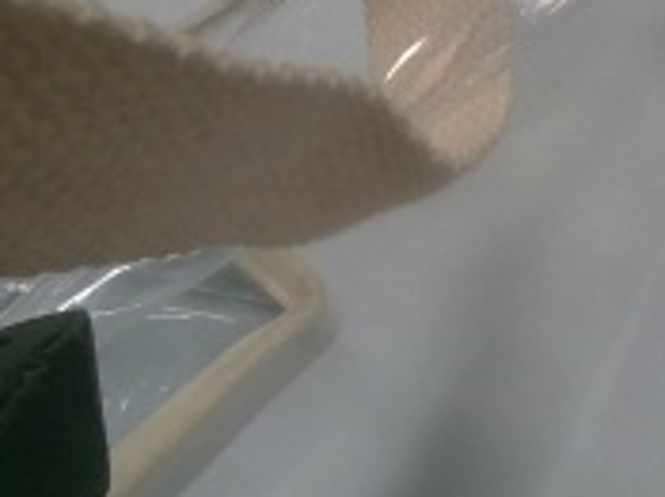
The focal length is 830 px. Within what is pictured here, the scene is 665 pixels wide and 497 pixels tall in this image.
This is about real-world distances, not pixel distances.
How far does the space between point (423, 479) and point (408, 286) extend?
53 mm

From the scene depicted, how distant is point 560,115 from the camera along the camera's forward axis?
0.26 meters

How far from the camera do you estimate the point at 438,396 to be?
0.18m

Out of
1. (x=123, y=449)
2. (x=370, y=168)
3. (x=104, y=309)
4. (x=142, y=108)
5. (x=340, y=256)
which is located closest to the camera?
(x=142, y=108)

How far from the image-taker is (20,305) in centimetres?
18.1

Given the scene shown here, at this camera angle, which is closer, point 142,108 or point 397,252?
point 142,108

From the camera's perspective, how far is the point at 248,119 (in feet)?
0.21

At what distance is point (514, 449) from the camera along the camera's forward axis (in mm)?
169

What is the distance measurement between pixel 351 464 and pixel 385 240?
6.7 centimetres

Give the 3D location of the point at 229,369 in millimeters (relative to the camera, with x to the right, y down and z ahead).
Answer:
(-20, 24, 165)

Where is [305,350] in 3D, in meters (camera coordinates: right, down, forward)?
(-0.005, 0.023, 0.182)

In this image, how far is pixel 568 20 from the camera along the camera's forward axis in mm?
308

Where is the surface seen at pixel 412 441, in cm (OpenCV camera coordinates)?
(1.7, 4.0, 16.8)

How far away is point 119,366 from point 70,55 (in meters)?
0.13

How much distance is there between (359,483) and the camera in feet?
0.52

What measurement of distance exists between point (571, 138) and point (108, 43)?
8.86 inches

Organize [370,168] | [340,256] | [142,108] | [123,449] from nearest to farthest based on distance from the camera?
[142,108] → [370,168] → [123,449] → [340,256]

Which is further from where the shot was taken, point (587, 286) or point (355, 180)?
point (587, 286)

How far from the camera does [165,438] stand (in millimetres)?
152

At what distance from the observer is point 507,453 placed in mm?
168

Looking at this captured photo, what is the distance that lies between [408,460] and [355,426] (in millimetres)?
13

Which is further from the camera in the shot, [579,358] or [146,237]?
[579,358]
